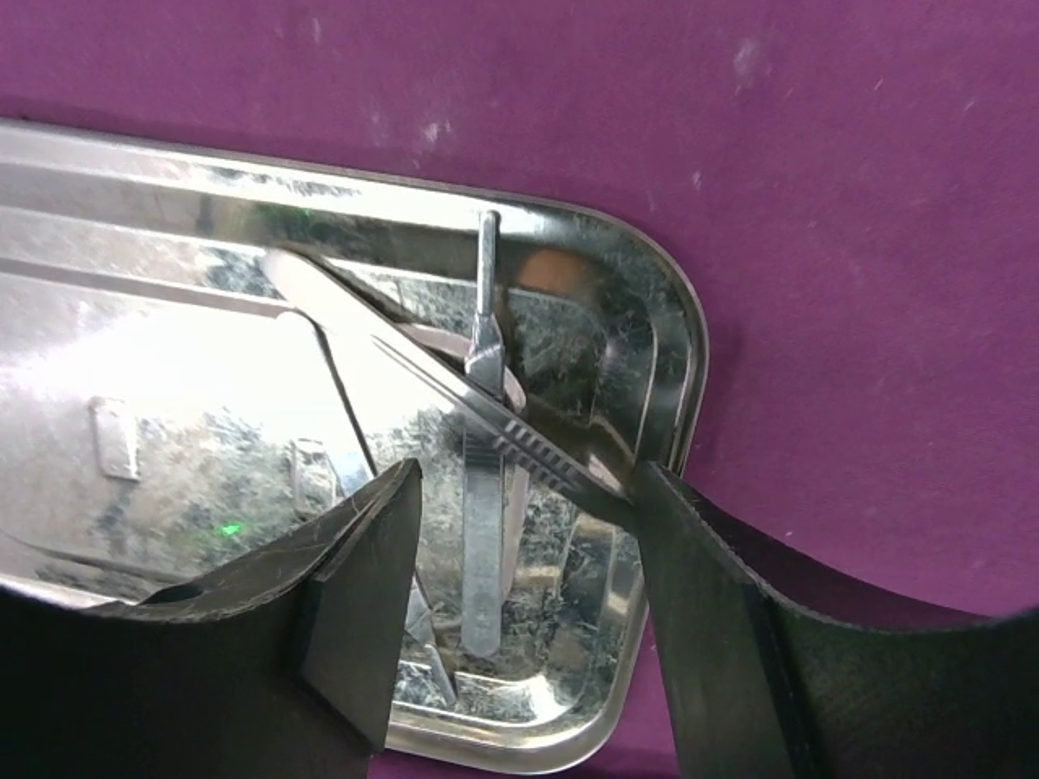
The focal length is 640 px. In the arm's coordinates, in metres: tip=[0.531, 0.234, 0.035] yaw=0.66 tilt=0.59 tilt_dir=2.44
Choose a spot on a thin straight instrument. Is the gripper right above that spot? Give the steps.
Thin straight instrument: at (484, 489)
Spot straight below the gripper: (532, 458)
Gap right in the image: about -0.014 m
Gap up in the image: about -0.011 m
Image right, in the arm's axes = (cos(yaw), sin(yaw)) = (cos(0.66), sin(0.66)) = (0.790, 0.613)
Image up, in the arm's axes = (-sin(yaw), cos(yaw)) = (-0.613, 0.790)
Move = gap right * image right + gap up * image up = -0.014 * (0.790, 0.613) + (-0.011) * (-0.613, 0.790) = (-0.004, -0.017) m
New position = tip + move = (0.531, 0.234) + (-0.004, -0.017) = (0.527, 0.217) m
Length of the move = sqrt((-0.004)^2 + (-0.017)^2) = 0.017 m
Lined up (within 0.02 m)? 0.017 < 0.02, so yes
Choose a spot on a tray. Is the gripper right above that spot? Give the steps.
Tray: at (682, 325)
Spot straight below the gripper: (532, 458)
Gap right in the image: about 0.034 m
Gap up in the image: about 0.034 m
Image right, in the arm's axes = (cos(yaw), sin(yaw)) = (cos(0.66), sin(0.66)) = (0.790, 0.613)
Image up, in the arm's axes = (-sin(yaw), cos(yaw)) = (-0.613, 0.790)
Move = gap right * image right + gap up * image up = 0.034 * (0.790, 0.613) + 0.034 * (-0.613, 0.790) = (0.006, 0.048) m
New position = tip + move = (0.531, 0.234) + (0.006, 0.048) = (0.537, 0.282) m
Length of the move = sqrt(0.006^2 + 0.048^2) = 0.048 m
Lined up (within 0.02 m)? 0.048 >= 0.02, so no
